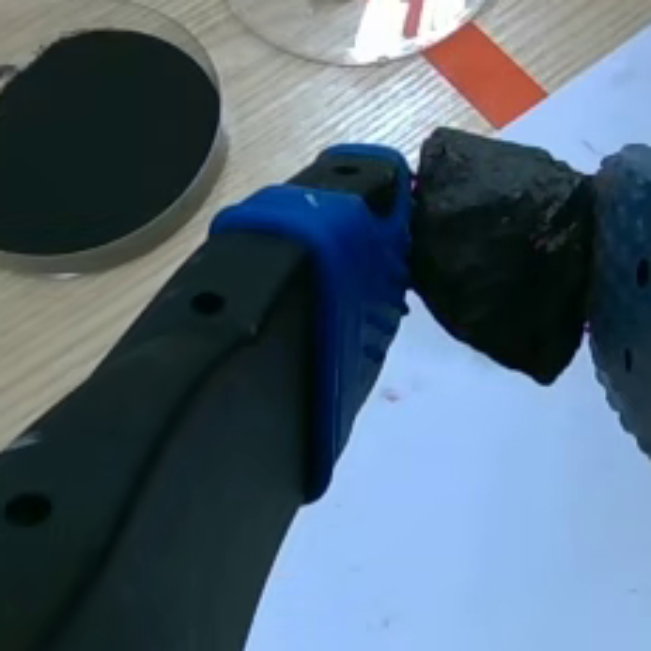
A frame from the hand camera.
Operator: Would you mind estimating how wide the dark mineral at (500, 229) is, in mm?
Robot: A gripper closing on the dark mineral at (500, 229) needs an opening of about 24 millimetres.
Operator: Hey, which is nearer the camera, the dark mineral at (500, 229) or the white paper sheet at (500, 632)?
Robot: Of the two, the dark mineral at (500, 229) and the white paper sheet, the one nearest the camera is the dark mineral.
Operator: Taking depth into account, what's the distance between the dark mineral at (500, 229) and the white paper sheet at (500, 632), in mm?
Robot: A string stretched from the dark mineral at (500, 229) to the white paper sheet at (500, 632) would measure 141 millimetres.
